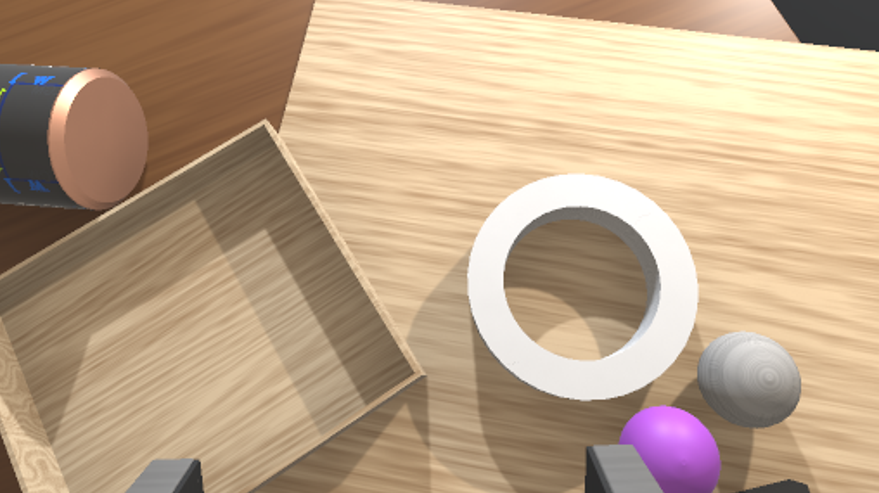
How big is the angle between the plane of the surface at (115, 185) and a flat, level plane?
90°.
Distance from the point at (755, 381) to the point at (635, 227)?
9 cm.
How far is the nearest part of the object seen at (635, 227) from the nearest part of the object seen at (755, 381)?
1 cm.
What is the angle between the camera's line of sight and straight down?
14°.
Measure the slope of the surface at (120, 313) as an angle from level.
0°.
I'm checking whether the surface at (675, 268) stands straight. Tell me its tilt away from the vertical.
90°.
